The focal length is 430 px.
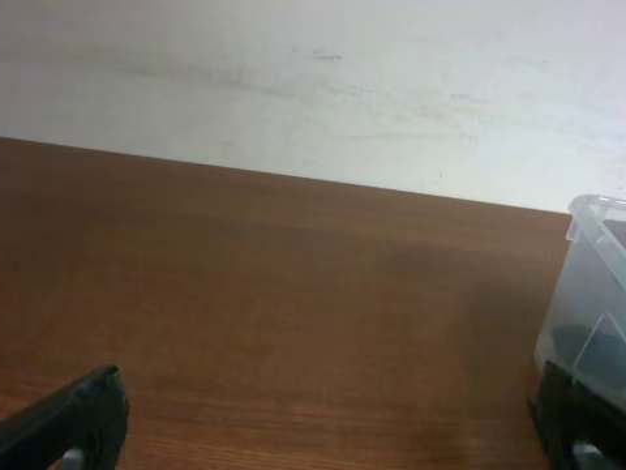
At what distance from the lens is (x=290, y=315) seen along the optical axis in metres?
0.369

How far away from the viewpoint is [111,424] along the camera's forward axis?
3.57 inches

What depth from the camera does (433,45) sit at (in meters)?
0.531

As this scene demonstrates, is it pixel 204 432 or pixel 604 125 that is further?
pixel 604 125

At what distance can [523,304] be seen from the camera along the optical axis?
0.413m

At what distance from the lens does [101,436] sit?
8.7cm

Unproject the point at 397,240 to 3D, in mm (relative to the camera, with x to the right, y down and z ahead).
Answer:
(101, 7, 502)

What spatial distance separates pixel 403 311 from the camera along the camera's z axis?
38.8cm

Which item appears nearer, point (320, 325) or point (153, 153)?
point (320, 325)

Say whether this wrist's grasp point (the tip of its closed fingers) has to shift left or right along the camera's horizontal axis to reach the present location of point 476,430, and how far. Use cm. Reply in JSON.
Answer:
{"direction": "right", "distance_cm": 10.9}

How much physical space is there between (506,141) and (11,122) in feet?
2.389

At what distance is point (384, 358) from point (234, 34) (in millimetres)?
448

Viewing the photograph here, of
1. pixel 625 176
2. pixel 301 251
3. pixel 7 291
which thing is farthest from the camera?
pixel 625 176

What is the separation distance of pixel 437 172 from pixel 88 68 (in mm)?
513

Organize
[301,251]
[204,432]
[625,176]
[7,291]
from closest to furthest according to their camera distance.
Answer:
[204,432] → [7,291] → [301,251] → [625,176]

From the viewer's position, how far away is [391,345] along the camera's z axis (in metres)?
0.350

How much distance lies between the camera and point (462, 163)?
0.605 meters

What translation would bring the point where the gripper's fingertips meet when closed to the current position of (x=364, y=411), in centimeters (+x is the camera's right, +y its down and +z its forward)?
(3.2, 8.8, 19.5)

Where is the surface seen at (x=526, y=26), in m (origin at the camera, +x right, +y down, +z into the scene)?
(0.264, -0.258, 0.508)

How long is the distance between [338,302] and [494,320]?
14.9 centimetres

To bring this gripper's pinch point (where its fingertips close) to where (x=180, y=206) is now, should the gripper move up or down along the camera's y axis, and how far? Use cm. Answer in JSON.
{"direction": "up", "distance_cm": 6.8}

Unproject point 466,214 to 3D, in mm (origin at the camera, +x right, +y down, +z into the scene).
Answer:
(215, -28, 583)

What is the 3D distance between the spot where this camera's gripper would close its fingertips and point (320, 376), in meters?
0.231

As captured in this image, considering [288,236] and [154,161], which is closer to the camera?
[288,236]

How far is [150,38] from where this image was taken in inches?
22.41

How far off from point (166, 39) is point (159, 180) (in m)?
0.186

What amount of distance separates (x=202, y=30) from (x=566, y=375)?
591 millimetres
